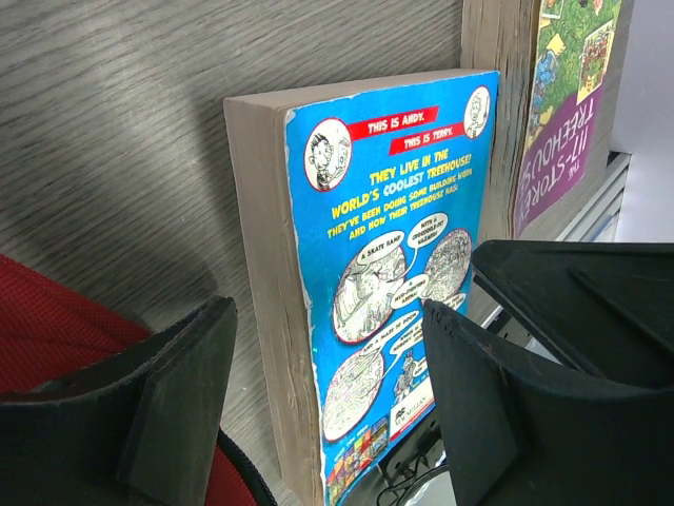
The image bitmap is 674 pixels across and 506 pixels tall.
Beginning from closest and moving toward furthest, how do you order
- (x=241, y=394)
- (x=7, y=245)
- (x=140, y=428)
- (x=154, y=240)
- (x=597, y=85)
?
(x=140, y=428), (x=7, y=245), (x=154, y=240), (x=241, y=394), (x=597, y=85)

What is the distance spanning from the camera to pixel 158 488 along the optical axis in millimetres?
83

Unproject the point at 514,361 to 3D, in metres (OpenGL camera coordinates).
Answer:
(0.037, -0.022, -0.087)

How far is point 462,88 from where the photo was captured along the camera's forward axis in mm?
169

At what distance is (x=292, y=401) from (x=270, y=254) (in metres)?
0.071

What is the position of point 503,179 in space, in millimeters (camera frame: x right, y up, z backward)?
(89, 41, -222)

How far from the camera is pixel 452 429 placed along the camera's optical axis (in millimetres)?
112

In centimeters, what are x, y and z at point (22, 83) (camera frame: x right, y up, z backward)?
(-7.5, 4.1, -9.7)

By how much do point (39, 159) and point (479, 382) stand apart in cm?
12.1

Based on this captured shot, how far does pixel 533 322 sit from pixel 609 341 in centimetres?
2.5

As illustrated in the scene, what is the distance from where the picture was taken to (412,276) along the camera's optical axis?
192mm

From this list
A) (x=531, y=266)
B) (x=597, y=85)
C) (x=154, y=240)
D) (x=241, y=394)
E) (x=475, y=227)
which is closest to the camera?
(x=154, y=240)

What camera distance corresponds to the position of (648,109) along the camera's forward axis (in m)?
0.397

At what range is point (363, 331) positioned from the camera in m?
0.179

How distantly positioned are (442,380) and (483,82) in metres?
0.131

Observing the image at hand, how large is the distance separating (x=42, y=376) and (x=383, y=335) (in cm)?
13.0

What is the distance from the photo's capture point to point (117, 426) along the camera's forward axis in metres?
0.066

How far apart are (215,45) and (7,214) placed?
2.88 inches

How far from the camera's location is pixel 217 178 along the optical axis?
5.47 inches

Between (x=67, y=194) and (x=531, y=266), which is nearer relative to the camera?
(x=67, y=194)

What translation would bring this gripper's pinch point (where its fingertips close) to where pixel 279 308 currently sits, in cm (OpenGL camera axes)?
(-1.8, -0.1, -0.1)

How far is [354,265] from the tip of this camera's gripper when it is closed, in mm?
19

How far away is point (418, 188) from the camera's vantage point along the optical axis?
6.75 inches

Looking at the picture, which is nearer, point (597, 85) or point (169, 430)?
point (169, 430)

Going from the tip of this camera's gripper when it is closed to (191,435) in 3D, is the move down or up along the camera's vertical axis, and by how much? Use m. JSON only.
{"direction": "down", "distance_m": 0.026}

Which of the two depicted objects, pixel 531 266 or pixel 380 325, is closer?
pixel 531 266

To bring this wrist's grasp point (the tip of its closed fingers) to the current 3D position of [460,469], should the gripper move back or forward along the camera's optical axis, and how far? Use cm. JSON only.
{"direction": "back", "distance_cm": 4.4}
